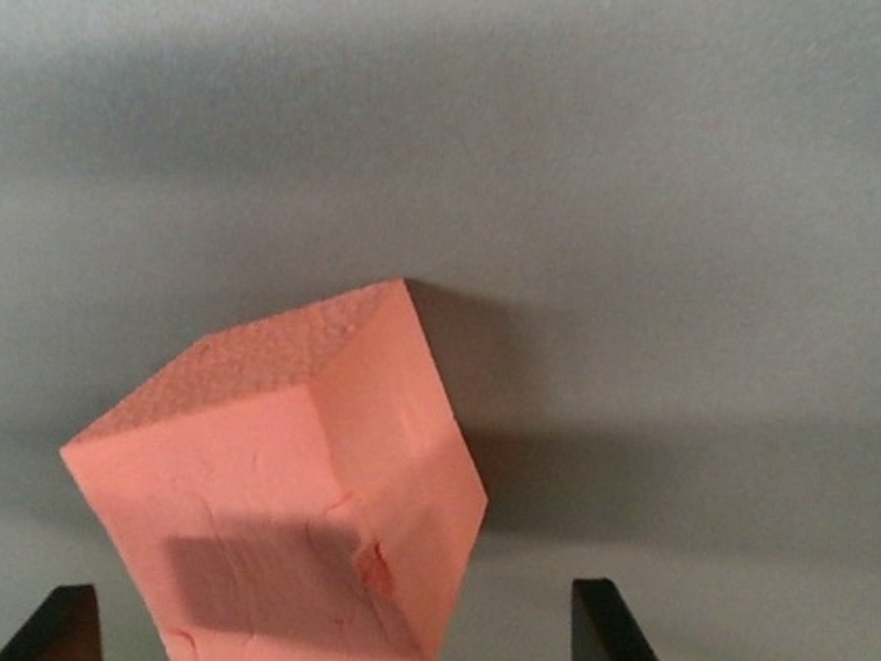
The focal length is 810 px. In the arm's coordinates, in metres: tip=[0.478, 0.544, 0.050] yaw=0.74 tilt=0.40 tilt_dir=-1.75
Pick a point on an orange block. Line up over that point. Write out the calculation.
Orange block: at (286, 494)
Where the gripper would land: (337, 598)
Error right in the picture ~ -0.004 m
Error up in the picture ~ 0.032 m
Picture right, in the arm's axes = (cos(yaw), sin(yaw)) = (cos(0.74), sin(0.74)) = (0.738, 0.674)
Picture up, in the arm's axes = (-sin(yaw), cos(yaw)) = (-0.674, 0.738)
Move = error right * picture right + error up * picture up = -0.004 * (0.738, 0.674) + 0.032 * (-0.674, 0.738) = (-0.025, 0.021) m
Target = tip + move = (0.478, 0.544) + (-0.025, 0.021) = (0.453, 0.565) m
Length of the move = sqrt((-0.025)**2 + 0.021**2) = 0.033 m
Lined up to begin with (within 0.02 m)? 0.033 >= 0.02, so no
